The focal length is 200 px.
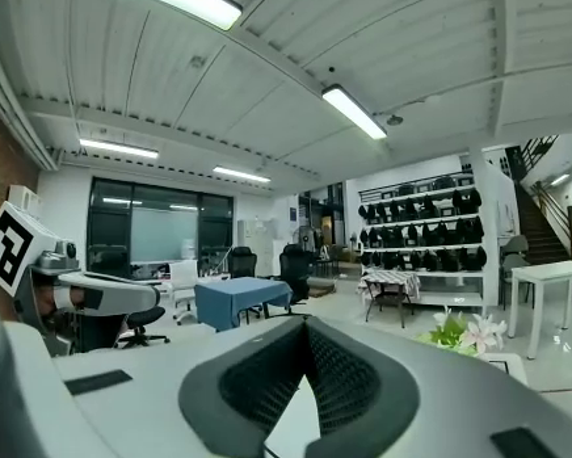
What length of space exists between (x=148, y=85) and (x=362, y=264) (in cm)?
412.5

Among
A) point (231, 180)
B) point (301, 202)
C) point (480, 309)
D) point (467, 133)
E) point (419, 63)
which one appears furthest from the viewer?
point (301, 202)

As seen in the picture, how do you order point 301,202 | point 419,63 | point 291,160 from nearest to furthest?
point 419,63, point 291,160, point 301,202

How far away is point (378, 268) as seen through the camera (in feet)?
10.837

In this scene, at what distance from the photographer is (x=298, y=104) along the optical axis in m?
2.245

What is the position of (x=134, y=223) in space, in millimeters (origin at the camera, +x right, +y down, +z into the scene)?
(-3519, -87, 4077)

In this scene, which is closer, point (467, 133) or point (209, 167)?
point (467, 133)

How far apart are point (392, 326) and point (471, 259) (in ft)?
4.880

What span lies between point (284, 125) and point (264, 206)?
328.9cm

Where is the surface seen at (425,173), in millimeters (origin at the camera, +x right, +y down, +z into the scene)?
(4901, -1931, 5802)

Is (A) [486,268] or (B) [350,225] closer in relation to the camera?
(A) [486,268]

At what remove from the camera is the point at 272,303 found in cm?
211.6

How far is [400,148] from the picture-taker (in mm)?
3225

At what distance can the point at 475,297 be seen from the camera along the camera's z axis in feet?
7.232

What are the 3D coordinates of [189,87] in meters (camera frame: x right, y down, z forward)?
(-1.153, -1.605, 1.885)

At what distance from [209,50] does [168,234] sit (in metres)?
4.233

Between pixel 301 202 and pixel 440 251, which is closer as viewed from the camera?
pixel 440 251

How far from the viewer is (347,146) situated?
329.7 cm

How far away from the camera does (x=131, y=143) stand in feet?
9.790

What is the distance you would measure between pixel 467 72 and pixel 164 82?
339.1 cm

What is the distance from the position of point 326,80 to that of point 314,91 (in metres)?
0.281

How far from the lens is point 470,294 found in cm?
235.4

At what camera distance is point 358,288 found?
266.0 cm
